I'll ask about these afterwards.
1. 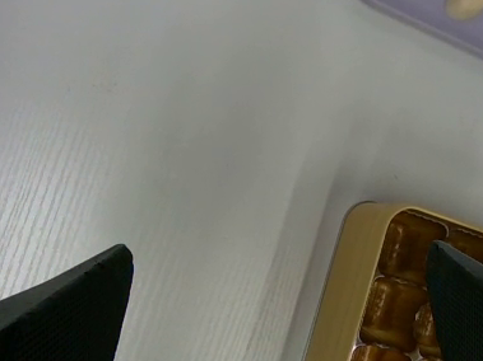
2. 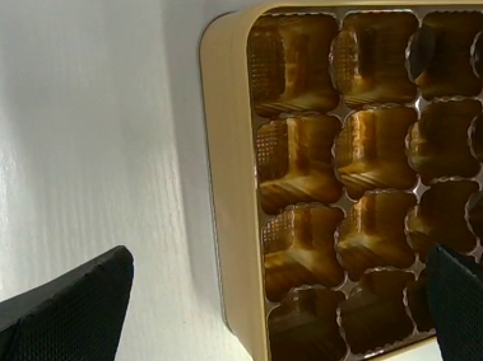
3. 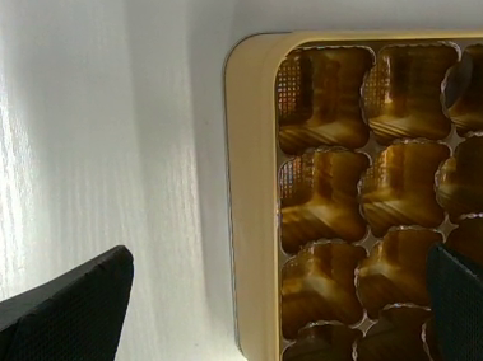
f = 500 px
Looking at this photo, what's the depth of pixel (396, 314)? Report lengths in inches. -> 10.5 in
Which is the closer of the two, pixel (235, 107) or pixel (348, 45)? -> pixel (348, 45)
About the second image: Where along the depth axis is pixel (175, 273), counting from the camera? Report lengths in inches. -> 10.6 in
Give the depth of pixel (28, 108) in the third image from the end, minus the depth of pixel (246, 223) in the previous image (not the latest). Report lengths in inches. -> 3.1 in
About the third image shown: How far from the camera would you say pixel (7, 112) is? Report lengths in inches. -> 8.4 in
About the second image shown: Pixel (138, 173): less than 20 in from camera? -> yep
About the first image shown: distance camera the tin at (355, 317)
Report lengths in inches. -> 11.6 in
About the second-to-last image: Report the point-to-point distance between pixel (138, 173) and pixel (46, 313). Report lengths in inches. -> 6.1 in
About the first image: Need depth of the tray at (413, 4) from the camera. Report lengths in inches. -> 14.1 in
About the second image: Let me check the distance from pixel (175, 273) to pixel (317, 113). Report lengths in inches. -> 4.5 in
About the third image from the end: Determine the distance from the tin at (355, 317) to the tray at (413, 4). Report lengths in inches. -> 9.0 in
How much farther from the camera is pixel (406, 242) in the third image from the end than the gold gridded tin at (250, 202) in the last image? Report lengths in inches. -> 4.2 in
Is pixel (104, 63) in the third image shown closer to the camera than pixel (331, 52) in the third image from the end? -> yep
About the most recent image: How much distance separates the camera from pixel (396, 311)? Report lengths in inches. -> 10.4 in
